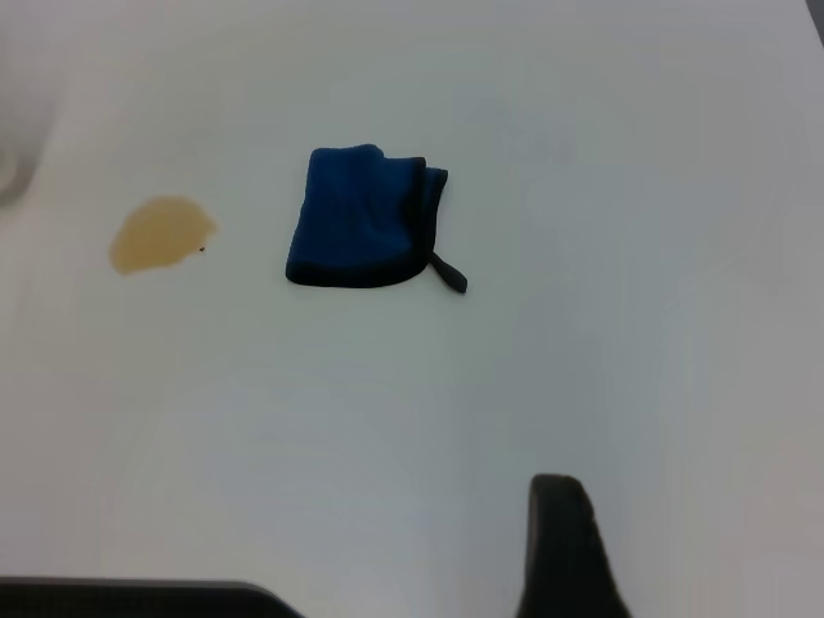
What's the minimum gripper opening that fits around the stain at pixel 160,233? [m] Tell me briefly.

My estimate is 0.079 m.

I need the actual distance from the rag at pixel 365,216 to the stain at pixel 160,233, not the on-screen one. [m] Tell me briefly.

Roughly 0.158 m.

